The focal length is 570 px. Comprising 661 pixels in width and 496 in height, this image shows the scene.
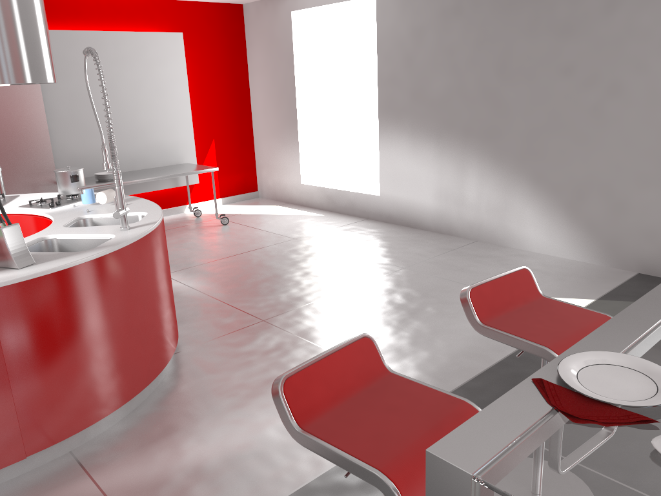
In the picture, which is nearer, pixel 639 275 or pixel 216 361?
pixel 216 361

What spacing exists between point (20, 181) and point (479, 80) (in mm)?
4630

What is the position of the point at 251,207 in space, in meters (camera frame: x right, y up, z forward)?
(-1.06, 0.54, 7.64)

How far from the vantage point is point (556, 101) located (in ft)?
15.6

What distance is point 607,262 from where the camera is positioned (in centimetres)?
474

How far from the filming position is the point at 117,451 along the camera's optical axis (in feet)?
8.61

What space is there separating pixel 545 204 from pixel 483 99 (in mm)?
1114

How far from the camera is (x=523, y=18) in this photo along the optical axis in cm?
482

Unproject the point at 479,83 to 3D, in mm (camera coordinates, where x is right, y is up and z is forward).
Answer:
(1366, 1509, 5257)

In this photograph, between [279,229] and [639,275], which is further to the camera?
[279,229]

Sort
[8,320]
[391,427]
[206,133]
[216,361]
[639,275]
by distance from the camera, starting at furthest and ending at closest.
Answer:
[206,133] → [639,275] → [216,361] → [8,320] → [391,427]

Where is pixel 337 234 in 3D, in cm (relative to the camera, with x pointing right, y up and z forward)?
(8, 15, 614)

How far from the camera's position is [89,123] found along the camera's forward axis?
246 inches

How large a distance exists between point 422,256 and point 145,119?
3.66 meters

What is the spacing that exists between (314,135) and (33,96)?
3274 millimetres

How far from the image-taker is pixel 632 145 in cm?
440

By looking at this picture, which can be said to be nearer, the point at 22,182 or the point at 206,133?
the point at 22,182

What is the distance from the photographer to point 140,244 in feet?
9.53

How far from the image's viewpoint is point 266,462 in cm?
250

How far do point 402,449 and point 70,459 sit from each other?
188cm

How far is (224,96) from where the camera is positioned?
763 cm

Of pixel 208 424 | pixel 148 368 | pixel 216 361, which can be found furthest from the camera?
pixel 216 361

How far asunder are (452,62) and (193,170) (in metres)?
3.01
